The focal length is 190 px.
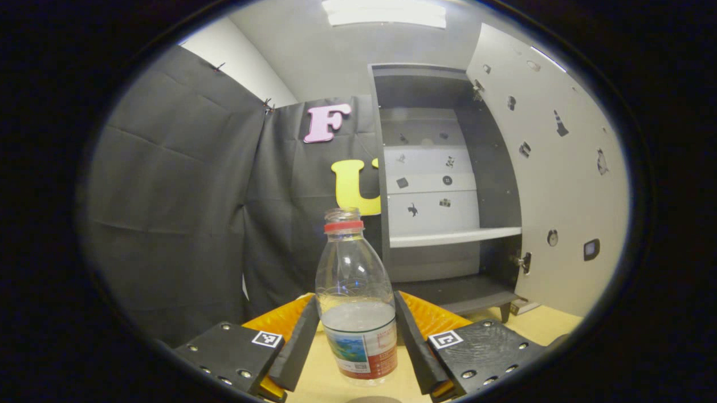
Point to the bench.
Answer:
(534, 324)

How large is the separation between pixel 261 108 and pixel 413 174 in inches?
48.27

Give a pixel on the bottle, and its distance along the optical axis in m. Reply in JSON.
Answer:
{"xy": [356, 304], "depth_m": 0.101}

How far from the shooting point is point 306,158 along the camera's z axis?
3.177 feet

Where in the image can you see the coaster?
(372,402)

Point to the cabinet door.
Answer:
[563,179]

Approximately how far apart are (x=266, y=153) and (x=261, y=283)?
88.6 cm

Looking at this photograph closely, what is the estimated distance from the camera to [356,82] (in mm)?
2104

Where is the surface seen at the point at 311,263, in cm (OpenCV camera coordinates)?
(-24.2, 36.1, 86.9)

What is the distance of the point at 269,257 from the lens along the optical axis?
879 mm

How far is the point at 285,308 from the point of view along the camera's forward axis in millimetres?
109

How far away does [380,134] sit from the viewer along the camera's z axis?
422mm

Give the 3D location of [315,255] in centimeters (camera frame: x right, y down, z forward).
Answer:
(-21.8, 31.2, 87.0)

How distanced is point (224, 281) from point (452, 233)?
1.046 m

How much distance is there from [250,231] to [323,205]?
468 millimetres

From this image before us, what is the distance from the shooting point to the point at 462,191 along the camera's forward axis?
64.7cm

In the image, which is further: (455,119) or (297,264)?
(297,264)

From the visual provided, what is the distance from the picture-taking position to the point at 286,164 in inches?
38.04

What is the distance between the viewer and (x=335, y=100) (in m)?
1.103

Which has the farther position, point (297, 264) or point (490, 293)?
point (297, 264)

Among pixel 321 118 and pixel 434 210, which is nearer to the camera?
pixel 434 210
